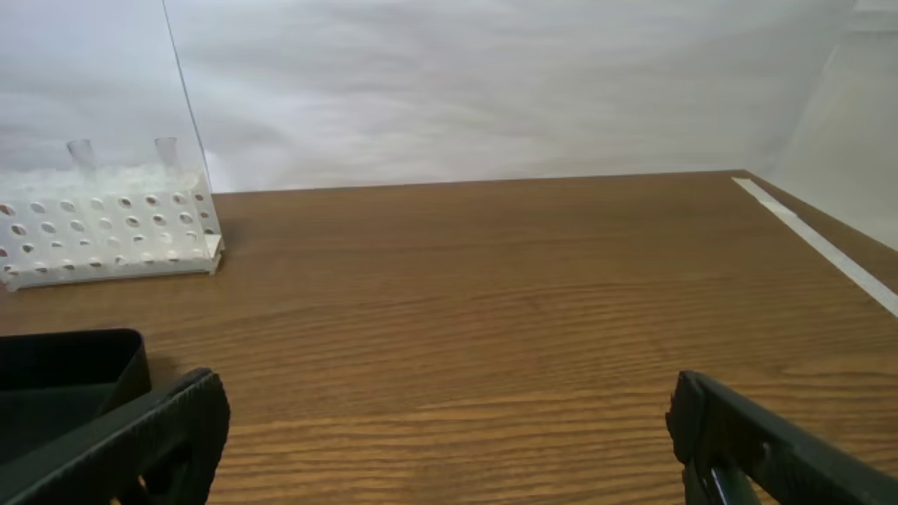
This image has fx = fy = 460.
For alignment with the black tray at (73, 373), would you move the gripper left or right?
For the black tray at (73, 373), it's left.

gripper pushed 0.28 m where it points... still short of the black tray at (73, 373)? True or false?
False

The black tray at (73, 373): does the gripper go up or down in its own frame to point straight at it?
Move down.

